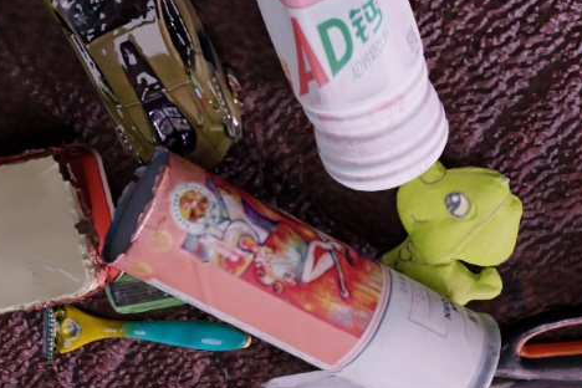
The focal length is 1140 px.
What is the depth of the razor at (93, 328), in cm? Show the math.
Edges: (43, 348), (250, 337)
True span across the line of sight ≈ 12.9 cm
Span in the image = √((250 - 43)² + (348 - 337)²) = 207 px
Distance = focal length · true span / span in the image = 1140 · 12.9 / 207 = 71.0 cm
